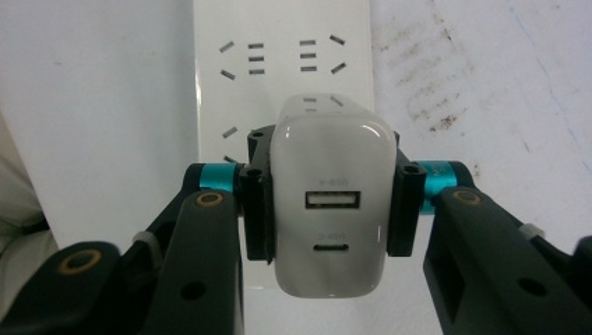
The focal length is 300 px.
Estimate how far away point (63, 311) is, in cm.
4.6
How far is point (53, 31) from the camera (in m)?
0.183
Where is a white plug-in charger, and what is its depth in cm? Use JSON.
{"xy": [334, 143], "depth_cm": 8.0}
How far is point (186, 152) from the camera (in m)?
0.179
